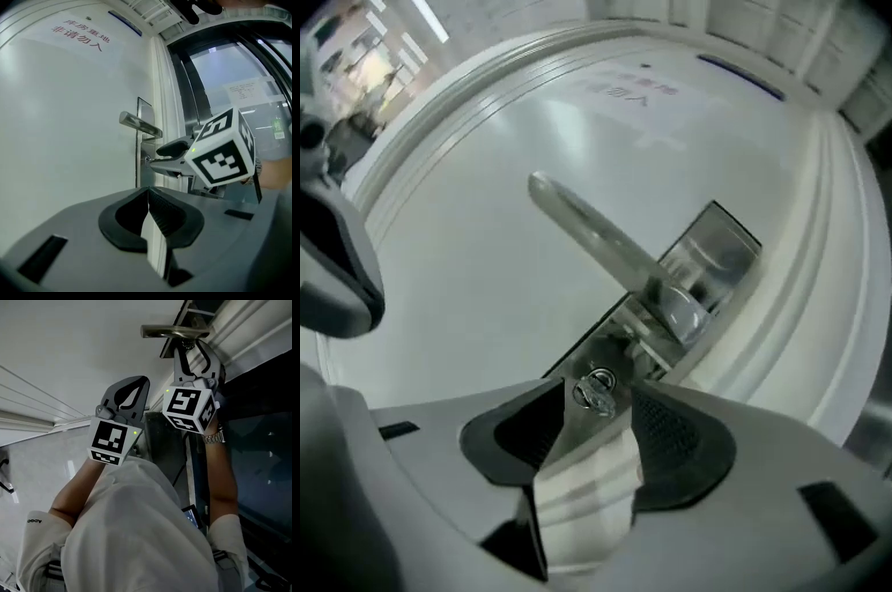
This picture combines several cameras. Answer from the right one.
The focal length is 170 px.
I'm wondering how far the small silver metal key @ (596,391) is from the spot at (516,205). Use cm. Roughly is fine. 20cm.
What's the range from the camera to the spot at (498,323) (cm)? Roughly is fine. 15cm.
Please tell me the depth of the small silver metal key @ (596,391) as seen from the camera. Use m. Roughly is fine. 0.13m.
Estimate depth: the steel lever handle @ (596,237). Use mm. 85mm.
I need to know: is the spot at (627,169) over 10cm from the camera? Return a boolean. True
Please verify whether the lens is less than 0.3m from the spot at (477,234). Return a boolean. True
